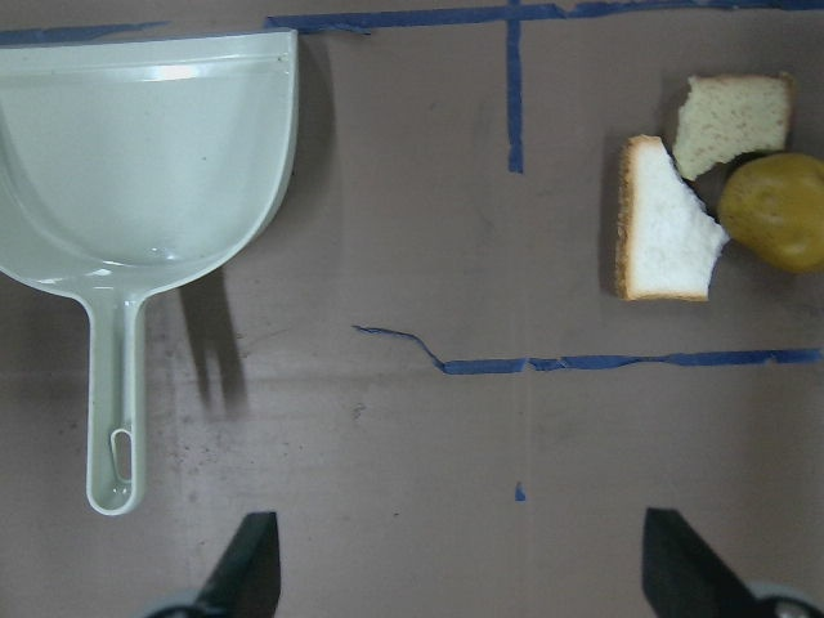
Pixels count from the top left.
> Which side of the white bread slice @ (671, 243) is the white dustpan on in the image, left or right?
A: left
B: right
A: left
> Moving the handle toward the white bread slice: is that a move to the left or to the right in this view?
A: right
B: left
A: right
> Which way in the image, up or down, should the robot move the white dustpan to put it at the handle?
A: up
B: down
B: down
> Is the 5.8 centimetres opening of the gripper too small for the handle?
A: Yes
B: No
B: No
> Which way in the image, up or down, should the robot move the handle to put it at the white bread slice?
A: down
B: up
B: up
